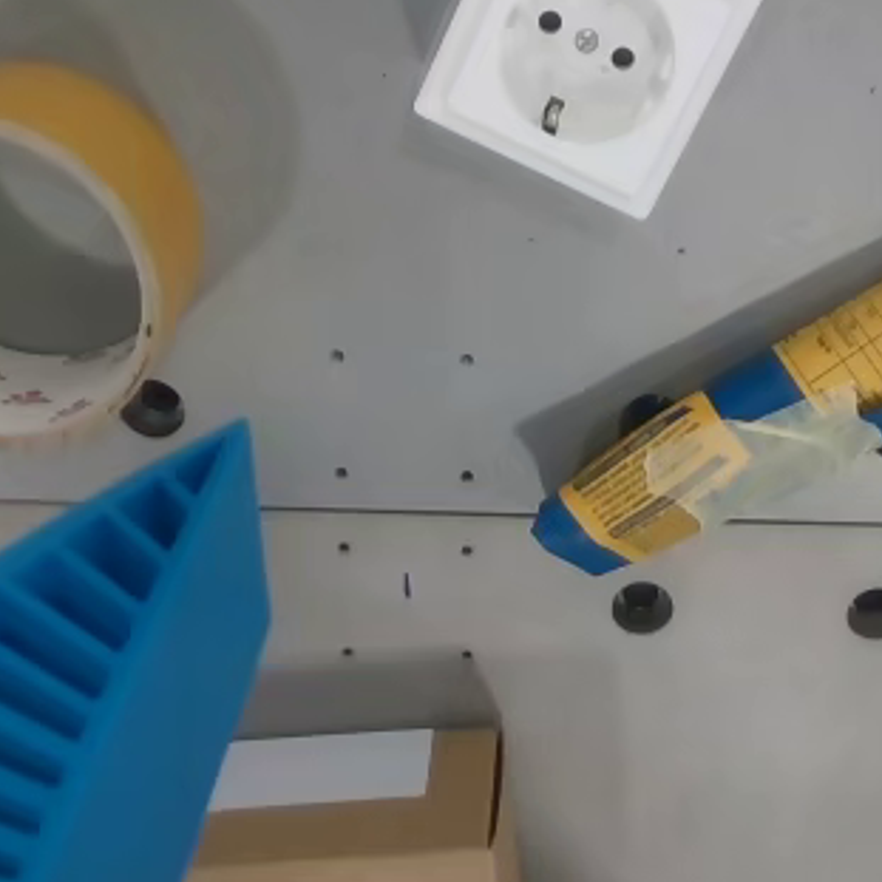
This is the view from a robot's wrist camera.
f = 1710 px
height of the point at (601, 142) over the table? 0.049 m
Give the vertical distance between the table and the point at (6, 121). 0.052 m
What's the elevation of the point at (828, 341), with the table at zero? 0.021 m
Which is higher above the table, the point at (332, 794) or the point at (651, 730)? the point at (332, 794)
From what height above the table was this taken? 0.438 m
